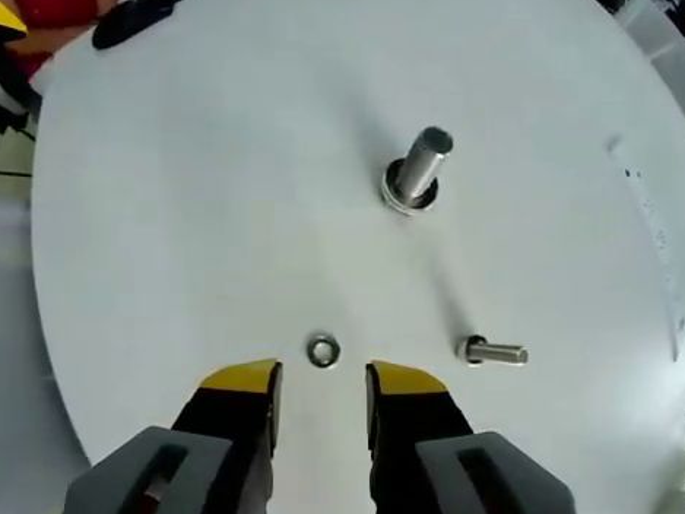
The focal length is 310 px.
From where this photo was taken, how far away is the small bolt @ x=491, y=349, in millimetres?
152 millimetres

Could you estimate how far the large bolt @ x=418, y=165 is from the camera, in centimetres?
15.1 centimetres

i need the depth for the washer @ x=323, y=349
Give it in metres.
0.179 metres

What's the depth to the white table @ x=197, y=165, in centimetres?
19.6 centimetres

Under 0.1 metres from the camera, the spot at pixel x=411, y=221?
No

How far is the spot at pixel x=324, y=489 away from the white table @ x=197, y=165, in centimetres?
23.9 centimetres

